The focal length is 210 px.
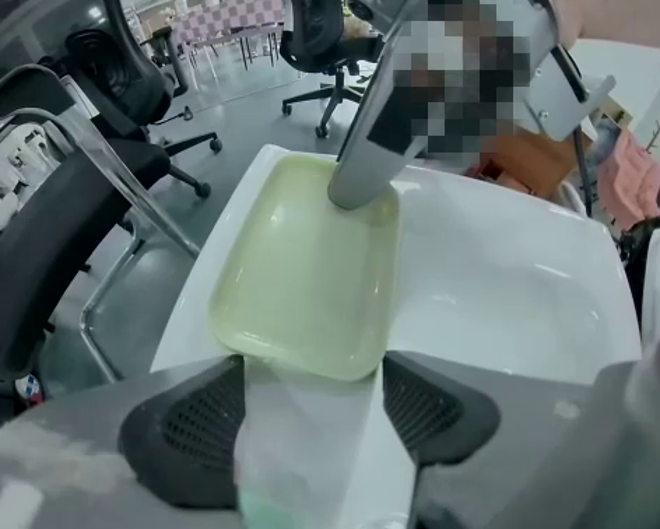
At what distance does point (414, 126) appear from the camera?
2.88 inches

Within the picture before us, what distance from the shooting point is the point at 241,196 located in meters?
0.14

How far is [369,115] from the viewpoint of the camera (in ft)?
0.24

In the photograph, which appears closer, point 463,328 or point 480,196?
point 463,328

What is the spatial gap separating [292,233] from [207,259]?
0.178ft

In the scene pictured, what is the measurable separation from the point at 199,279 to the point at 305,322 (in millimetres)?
67

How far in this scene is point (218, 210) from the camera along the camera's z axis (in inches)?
28.06

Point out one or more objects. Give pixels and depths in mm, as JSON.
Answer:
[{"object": "translucent soap bar", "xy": [294, 437], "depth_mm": 83}, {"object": "dish", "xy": [309, 270], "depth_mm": 114}]

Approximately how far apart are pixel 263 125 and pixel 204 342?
1.27 m

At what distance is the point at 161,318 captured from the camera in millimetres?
532

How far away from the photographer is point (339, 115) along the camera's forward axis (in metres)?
1.07

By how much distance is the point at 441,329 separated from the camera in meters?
0.11

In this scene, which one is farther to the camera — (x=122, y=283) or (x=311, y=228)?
(x=122, y=283)

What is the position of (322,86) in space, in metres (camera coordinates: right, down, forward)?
(-0.025, -1.188, 1.132)

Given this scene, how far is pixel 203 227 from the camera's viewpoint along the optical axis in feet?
2.22

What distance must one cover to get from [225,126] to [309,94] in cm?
53.8

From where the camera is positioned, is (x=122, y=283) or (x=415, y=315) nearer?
(x=415, y=315)

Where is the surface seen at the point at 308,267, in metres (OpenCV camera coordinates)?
(-0.012, 0.002, 0.115)
